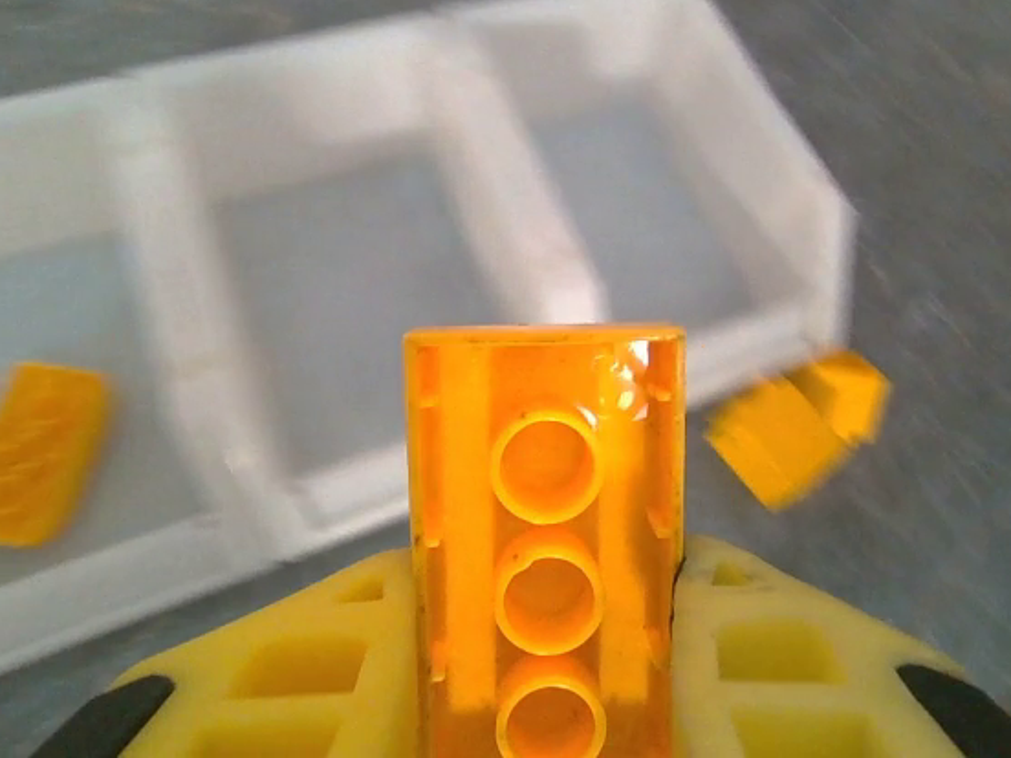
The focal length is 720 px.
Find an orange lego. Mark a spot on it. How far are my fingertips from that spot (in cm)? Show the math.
Where the fingertips would meet: pixel (555, 586), depth ~ 9.4 cm
Orange lego: pixel (544, 429), depth ~ 7.8 cm
Ahead = object depth - fingertip depth = 7.8 - 9.4 = -1.6 cm
Right of the fingertips ~ -0.1 cm
Down from the fingertips ~ -2.3 cm
Straight-line distance = sqrt(ahead**2 + right**2 + down**2) = sqrt((-1.6)**2 + (-0.1)**2 + (-2.3)**2) = 2.8 cm
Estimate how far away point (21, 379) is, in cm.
26.1
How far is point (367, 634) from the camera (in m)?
0.07
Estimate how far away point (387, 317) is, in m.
0.32
